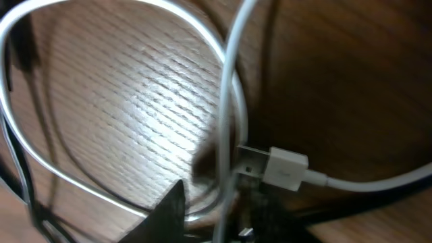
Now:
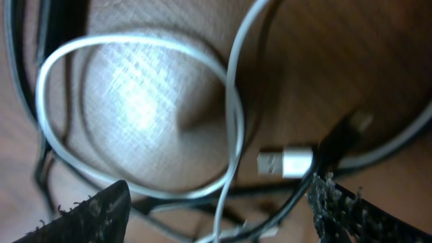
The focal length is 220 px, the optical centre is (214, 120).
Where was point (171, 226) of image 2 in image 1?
out of view
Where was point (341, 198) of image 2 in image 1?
on the gripper
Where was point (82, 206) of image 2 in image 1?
on the gripper
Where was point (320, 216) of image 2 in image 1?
on the gripper
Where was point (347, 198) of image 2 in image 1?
on the gripper
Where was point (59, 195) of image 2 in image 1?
out of view
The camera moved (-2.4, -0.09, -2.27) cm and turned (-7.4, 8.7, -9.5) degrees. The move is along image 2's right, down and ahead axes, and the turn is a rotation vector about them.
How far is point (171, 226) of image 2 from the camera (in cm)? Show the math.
In image 1: out of view, so can't triangulate
Depth by eye ≈ 16.7 cm
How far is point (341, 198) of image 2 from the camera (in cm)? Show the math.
In image 1: it moves with the camera, so can't triangulate
Depth by eye ≈ 7.4 cm
